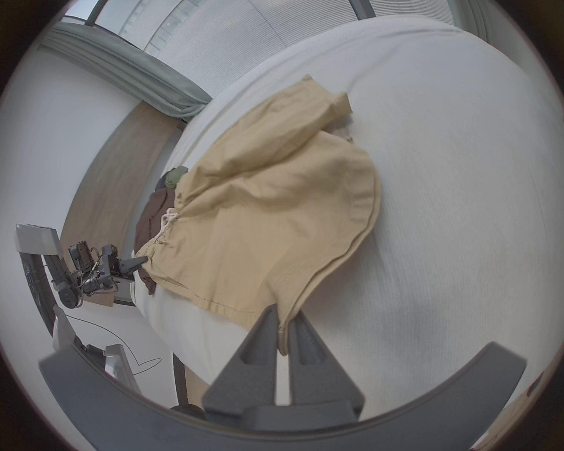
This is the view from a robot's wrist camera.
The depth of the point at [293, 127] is 17.1cm.
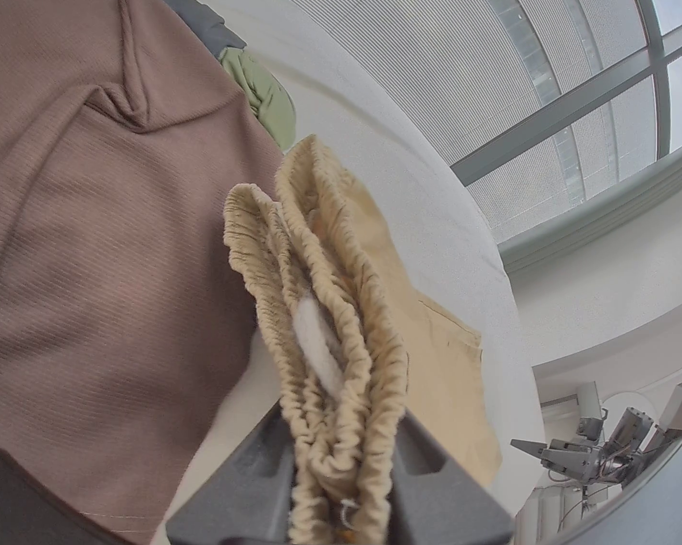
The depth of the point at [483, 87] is 96.7cm.
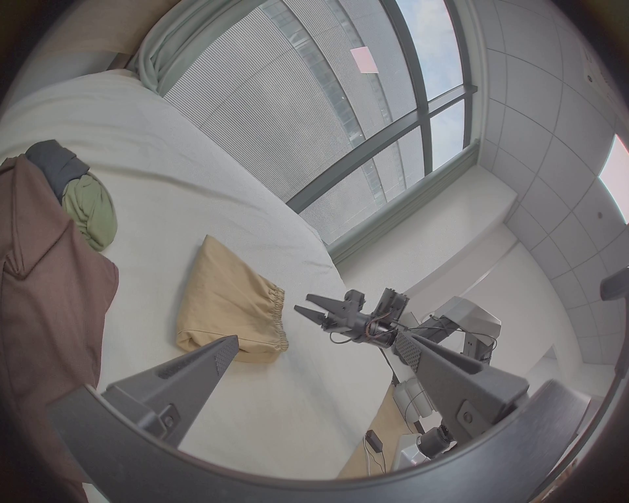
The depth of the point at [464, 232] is 166.0cm.
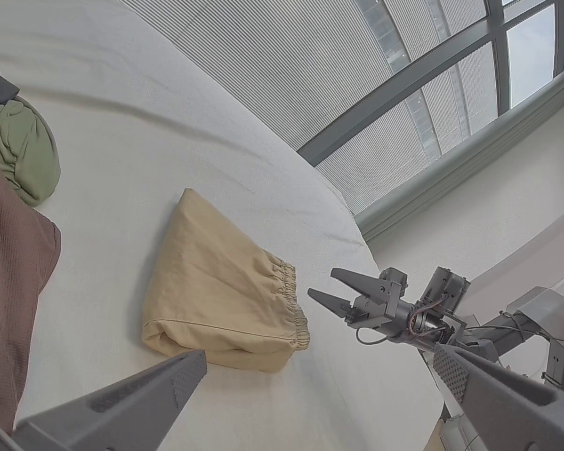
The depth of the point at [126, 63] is 48.2cm.
